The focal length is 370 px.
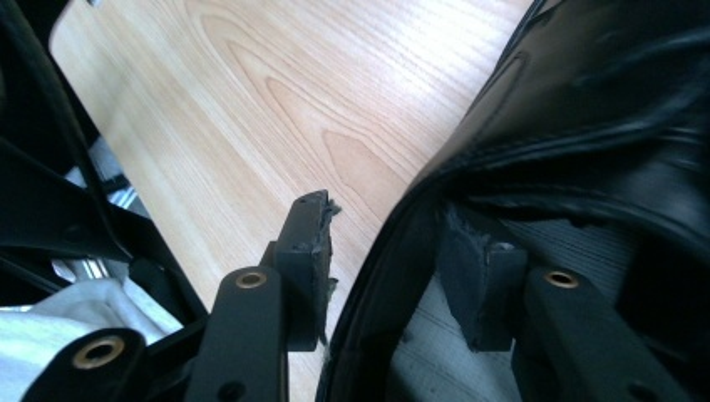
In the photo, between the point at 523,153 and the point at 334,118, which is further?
the point at 334,118

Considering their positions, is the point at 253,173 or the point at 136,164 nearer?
the point at 253,173

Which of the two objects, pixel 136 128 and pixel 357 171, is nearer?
pixel 357 171

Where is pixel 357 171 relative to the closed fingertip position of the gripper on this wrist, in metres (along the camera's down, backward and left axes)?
(-0.022, -0.081, 0.007)

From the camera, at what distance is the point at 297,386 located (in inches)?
7.36

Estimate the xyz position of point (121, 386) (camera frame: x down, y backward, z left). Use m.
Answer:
(0.025, -0.048, 0.031)

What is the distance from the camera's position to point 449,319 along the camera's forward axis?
0.528ft

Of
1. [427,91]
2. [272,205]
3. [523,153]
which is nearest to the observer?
[523,153]

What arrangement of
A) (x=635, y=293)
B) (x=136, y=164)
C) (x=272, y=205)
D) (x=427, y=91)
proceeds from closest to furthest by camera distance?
(x=635, y=293) → (x=427, y=91) → (x=272, y=205) → (x=136, y=164)

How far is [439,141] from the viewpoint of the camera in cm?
17.8

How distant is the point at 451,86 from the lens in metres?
0.180

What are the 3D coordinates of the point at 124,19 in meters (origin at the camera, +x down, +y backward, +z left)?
(-0.154, -0.305, 0.194)

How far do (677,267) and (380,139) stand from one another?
0.129 metres

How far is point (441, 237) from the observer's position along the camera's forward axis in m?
0.097

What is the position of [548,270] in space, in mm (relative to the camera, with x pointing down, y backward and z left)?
(14, -71, -38)

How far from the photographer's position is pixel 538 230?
150mm

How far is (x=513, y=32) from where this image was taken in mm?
172

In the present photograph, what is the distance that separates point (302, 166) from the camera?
208mm

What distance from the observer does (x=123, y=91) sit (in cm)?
29.0

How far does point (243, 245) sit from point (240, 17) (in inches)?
6.16

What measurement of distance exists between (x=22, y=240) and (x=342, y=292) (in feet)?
0.915

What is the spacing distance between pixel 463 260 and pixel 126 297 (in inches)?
10.61

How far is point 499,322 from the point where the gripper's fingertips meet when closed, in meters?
0.046

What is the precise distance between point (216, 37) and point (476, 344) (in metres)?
0.261

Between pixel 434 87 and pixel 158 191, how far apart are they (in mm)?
198

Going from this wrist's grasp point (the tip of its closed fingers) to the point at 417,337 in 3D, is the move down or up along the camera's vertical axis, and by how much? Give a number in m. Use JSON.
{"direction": "down", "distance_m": 0.056}

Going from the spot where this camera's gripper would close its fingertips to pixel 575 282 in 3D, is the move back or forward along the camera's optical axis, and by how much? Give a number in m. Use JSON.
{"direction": "back", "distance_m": 0.045}
